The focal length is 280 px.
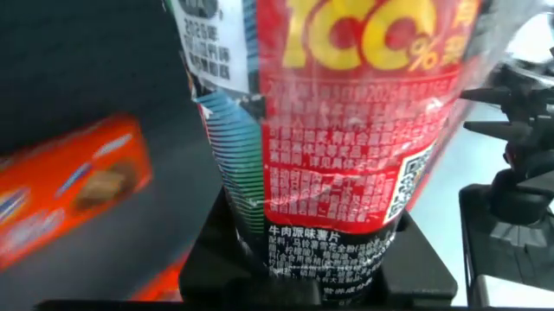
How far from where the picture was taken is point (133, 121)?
317 mm

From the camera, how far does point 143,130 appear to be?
13.41 inches

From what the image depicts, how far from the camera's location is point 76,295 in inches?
10.73

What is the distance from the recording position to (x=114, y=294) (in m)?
0.279

